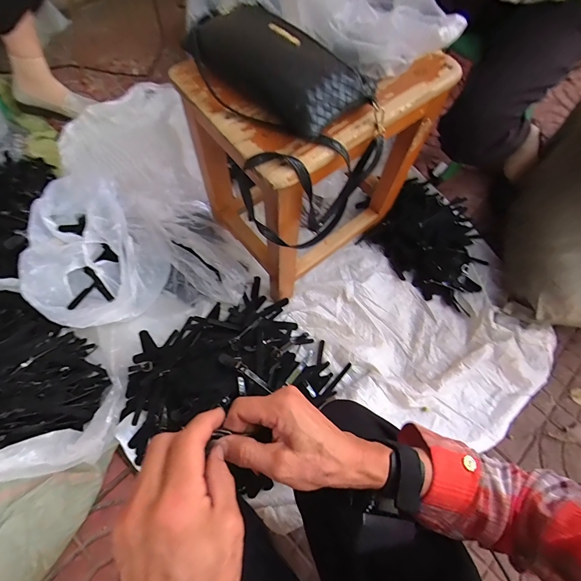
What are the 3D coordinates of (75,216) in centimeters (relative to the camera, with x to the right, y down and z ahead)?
(-47.8, -16.6, 71.7)

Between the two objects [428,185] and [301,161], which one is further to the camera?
[428,185]

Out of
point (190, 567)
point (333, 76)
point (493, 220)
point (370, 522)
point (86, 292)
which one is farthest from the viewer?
point (493, 220)

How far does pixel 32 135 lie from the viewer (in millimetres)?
811

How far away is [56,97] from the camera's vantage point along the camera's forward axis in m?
0.842

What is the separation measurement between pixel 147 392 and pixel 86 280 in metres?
0.266

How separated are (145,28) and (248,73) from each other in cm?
96.2

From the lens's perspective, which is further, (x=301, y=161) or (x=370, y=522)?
(x=301, y=161)

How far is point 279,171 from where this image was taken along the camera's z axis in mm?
352

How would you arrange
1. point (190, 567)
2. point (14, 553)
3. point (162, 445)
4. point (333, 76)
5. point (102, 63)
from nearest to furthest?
point (190, 567) → point (162, 445) → point (333, 76) → point (14, 553) → point (102, 63)

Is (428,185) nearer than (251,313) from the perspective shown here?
No

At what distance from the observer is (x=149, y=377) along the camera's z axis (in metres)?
0.576

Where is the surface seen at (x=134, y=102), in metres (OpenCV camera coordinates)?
(-0.428, -0.516, 0.881)

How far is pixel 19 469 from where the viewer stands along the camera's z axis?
0.469m

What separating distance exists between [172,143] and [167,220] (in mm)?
336

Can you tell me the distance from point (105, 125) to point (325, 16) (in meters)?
0.725

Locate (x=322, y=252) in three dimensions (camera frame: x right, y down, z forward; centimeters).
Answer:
(6.6, -7.7, 65.7)

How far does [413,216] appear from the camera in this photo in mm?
703

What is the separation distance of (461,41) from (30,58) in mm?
998

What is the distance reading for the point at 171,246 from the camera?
613 mm

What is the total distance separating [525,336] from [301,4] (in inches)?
28.19

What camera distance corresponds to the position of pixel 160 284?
648mm

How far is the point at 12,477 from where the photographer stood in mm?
469
